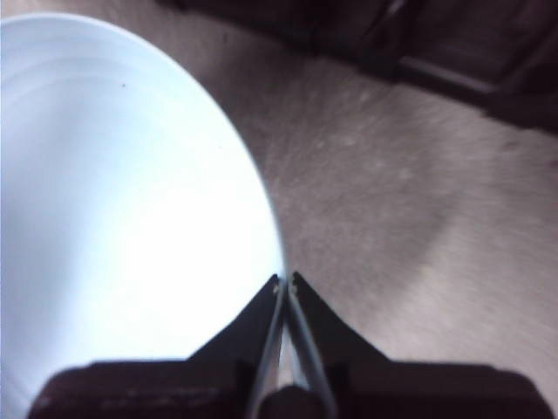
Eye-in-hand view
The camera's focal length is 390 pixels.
[request] Determine the distance from the spot at pixel (72, 154) to the spot at pixel (269, 182). (in cm) Return JSON.
[reply] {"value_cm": 12}
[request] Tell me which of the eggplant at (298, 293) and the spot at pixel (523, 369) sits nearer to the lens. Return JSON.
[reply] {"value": null}
[request] Quick one: depth of the blue plate at (122, 218) (cm)? Return JSON.
[reply] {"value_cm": 18}
[request] does the spot at pixel (30, 321) exceed 25 cm in distance from the camera
Return JSON.
[reply] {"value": false}
